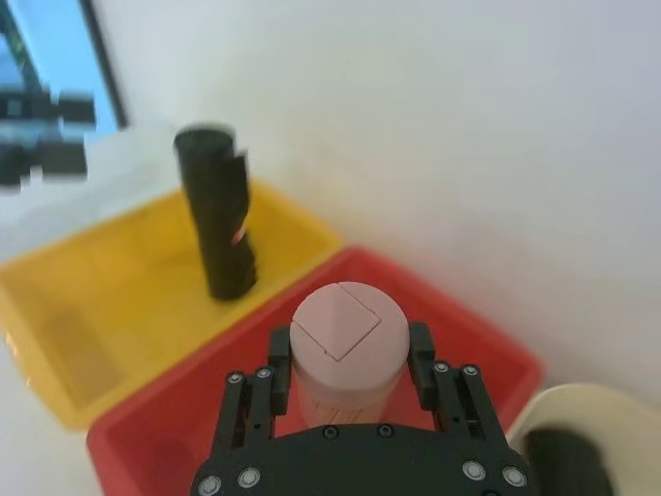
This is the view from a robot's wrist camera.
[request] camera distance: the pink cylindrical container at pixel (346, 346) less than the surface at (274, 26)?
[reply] yep
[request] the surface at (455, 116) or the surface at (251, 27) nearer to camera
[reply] surface at (455, 116)
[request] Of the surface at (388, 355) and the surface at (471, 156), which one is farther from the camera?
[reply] surface at (471, 156)
